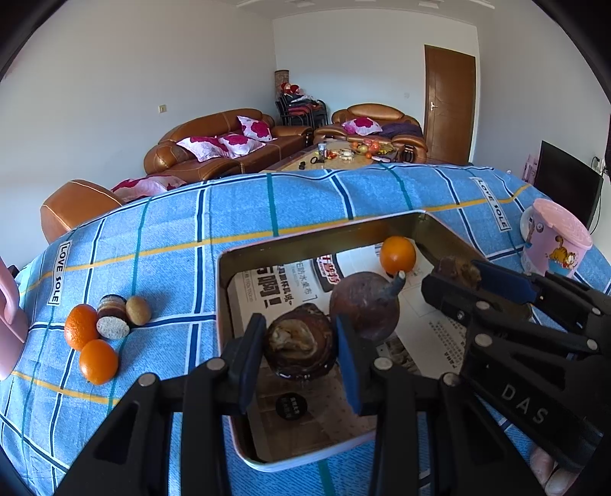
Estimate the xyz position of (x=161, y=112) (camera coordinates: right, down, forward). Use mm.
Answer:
(-1468, -1582, 1799)

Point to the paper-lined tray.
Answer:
[225, 290]

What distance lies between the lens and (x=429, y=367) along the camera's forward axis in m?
0.13

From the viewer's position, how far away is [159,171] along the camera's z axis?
70.73 inches

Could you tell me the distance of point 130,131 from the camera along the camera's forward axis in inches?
61.46

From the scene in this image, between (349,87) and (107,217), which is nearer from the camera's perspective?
(107,217)

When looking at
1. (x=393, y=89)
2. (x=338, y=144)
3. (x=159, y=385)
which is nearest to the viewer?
(x=159, y=385)

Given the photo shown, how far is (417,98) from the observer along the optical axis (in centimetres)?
275.4

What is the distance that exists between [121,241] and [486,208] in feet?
1.55

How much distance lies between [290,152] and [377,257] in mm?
2699

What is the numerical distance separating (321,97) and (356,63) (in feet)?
2.98

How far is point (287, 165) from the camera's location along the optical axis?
150.4 cm

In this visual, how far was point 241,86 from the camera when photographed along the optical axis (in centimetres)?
267.1

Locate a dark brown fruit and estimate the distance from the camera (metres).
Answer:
(300, 345), 0.099 metres

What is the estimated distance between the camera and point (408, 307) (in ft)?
0.57

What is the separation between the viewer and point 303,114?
122.47 inches

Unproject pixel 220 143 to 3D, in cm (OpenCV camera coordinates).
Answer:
(-77.1, -115.7, 200.1)

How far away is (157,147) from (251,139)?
1004 millimetres

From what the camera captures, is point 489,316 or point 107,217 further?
point 107,217

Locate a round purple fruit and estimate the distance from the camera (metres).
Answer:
(363,305), 0.130 metres
